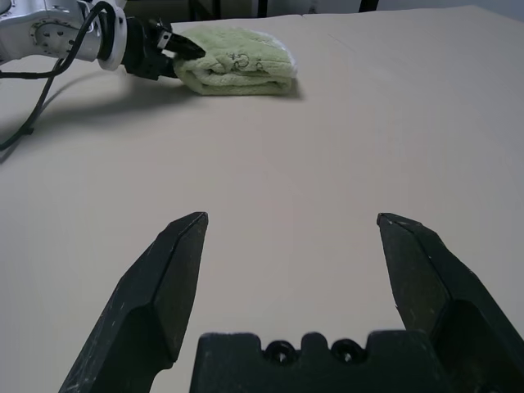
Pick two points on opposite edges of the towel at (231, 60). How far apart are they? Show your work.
Physical size ≈ 16.3 cm
Endpoints: (174, 60), (294, 60)
Apparent size = 294 − 174 = 120 px
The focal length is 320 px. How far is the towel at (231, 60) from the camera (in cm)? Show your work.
Distance = focal length × physical size / apparent size = 320 × 16.3 / 120 = 43.5 cm
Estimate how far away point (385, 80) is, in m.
0.532
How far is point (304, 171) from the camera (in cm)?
33.9
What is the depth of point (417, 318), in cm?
9.1
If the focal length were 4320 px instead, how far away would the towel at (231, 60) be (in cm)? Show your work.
Distance = focal length × physical size / apparent size = 4320 × 16.3 / 120 = 586.8 cm
